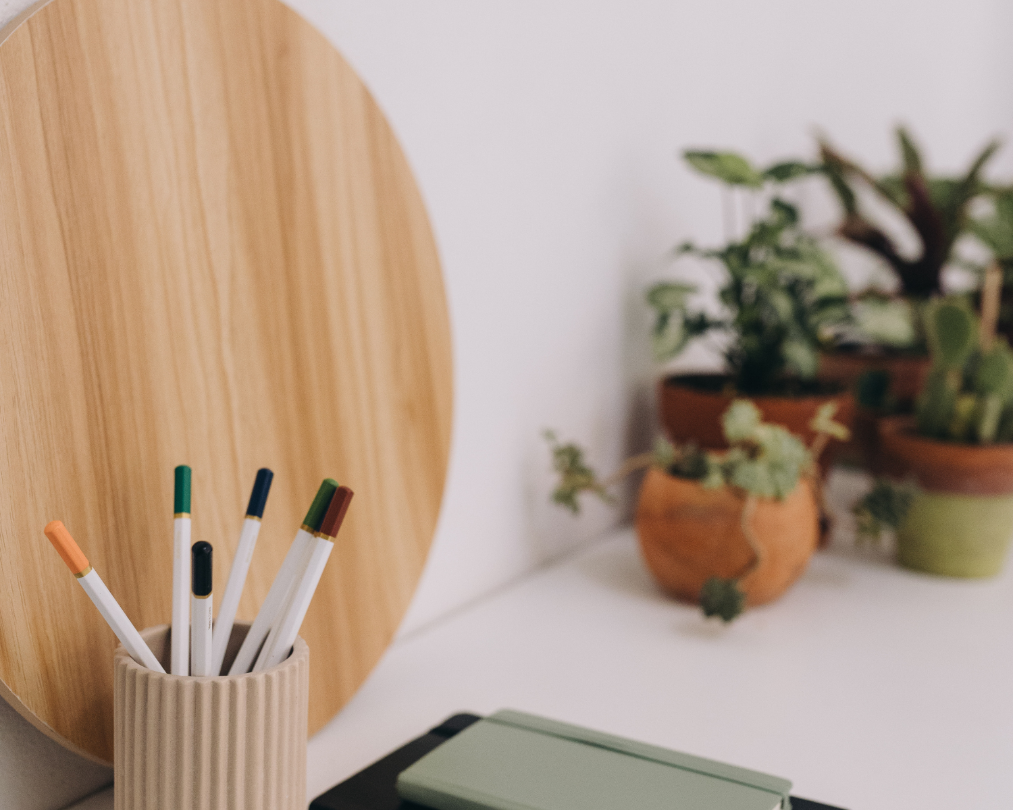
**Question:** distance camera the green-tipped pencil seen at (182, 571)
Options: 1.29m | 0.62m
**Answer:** 0.62m

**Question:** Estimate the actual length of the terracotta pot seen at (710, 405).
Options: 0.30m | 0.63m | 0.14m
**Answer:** 0.14m

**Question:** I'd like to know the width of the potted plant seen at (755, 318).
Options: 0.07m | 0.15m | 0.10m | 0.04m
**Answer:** 0.15m

